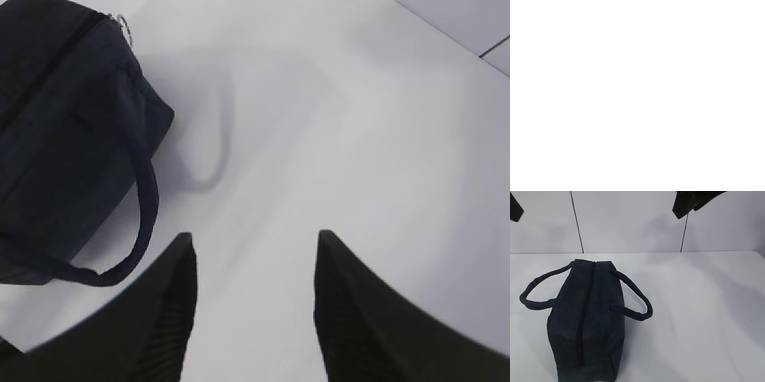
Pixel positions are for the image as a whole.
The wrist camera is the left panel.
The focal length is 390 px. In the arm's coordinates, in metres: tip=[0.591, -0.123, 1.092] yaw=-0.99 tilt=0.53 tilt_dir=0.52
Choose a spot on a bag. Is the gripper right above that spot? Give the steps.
Bag: at (64, 135)
Going straight down, the gripper lands at: (237, 229)
Error right in the picture ≈ -0.126 m
Error up in the picture ≈ 0.073 m
Picture right, in the arm's axes = (cos(yaw), sin(yaw)) = (cos(-0.99), sin(-0.99)) = (0.549, -0.836)
Picture up, in the arm's axes = (-sin(yaw), cos(yaw)) = (0.836, 0.549)
Move = error right · picture right + error up · picture up = -0.126 · (0.549, -0.836) + 0.073 · (0.836, 0.549) = (-0.008, 0.145) m
New position = tip + move = (0.591, -0.123) + (-0.008, 0.145) = (0.583, 0.022) m
Length of the move = √((-0.008)² + 0.145²) = 0.145 m
Lined up (within 0.02 m)? 0.145 ≥ 0.02, so no
